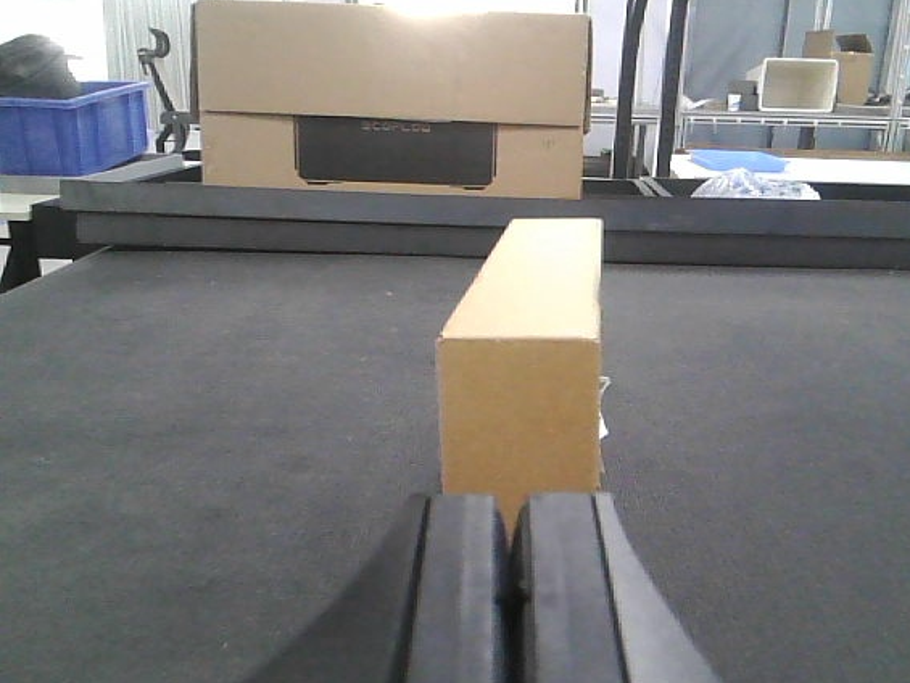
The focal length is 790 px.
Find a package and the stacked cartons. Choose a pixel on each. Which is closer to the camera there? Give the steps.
Package: pixel (522, 372), depth ≈ 26.1 cm
Stacked cartons: pixel (393, 99), depth ≈ 96.3 cm
Comparison: 26.1 < 96.3
Answer: package
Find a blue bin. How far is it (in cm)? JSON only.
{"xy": [71, 121], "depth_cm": 157.4}
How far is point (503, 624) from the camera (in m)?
0.09
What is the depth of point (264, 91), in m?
0.96
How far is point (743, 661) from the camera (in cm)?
34.4
